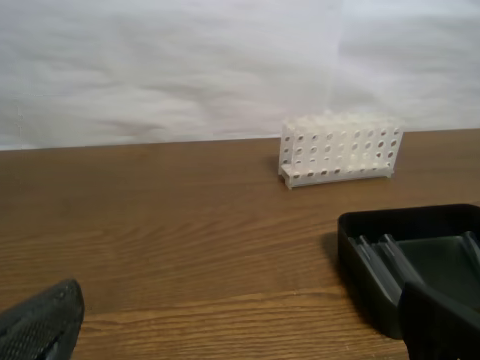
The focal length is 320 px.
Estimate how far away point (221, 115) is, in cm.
60.9
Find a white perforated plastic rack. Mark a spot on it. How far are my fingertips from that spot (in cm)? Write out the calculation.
Where the fingertips would meet: at (239, 300), depth ≈ 9.7 cm
White perforated plastic rack: at (339, 148), depth ≈ 47.3 cm
Forward = object depth − fingertip depth = 47.3 − 9.7 = 37.6 cm
Right of the fingertips ≈ 14.7 cm
Down from the fingertips ≈ -8.3 cm
Distance = √(forward² + right² + down²) = √(37.6² + 14.7² + (-8.3)²) = 41.2 cm
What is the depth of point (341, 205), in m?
0.447
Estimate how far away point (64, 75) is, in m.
0.524
